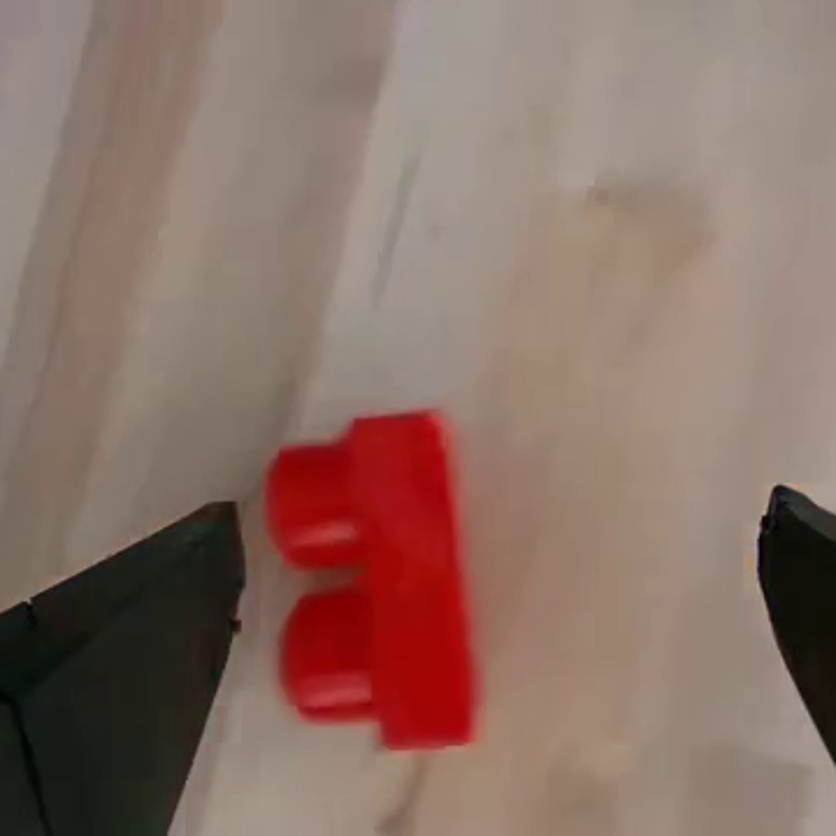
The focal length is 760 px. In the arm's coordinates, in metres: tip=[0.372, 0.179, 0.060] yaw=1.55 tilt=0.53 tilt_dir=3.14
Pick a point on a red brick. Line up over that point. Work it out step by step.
Red brick: pixel (372, 577)
Going straight down, the gripper lands at: (487, 537)
Gap right in the image ≈ -0.025 m
Gap up in the image ≈ -0.008 m
Image right, in the arm's axes = (cos(yaw), sin(yaw)) = (cos(1.55), sin(1.55)) = (0.021, 1.000)
Image up, in the arm's axes = (-sin(yaw), cos(yaw)) = (-1.000, 0.021)
Move = gap right × image right + gap up × image up = -0.025 × (0.021, 1.000) + (-0.008) × (-1.000, 0.021) = (0.007, -0.025) m
Goal = tip + move = (0.372, 0.179) + (0.007, -0.025) = (0.379, 0.154) m
Distance to move = √(0.007² + (-0.025)²) = 0.026 m
Lined up before the move (within 0.02 m)? 0.026 ≥ 0.02, so no
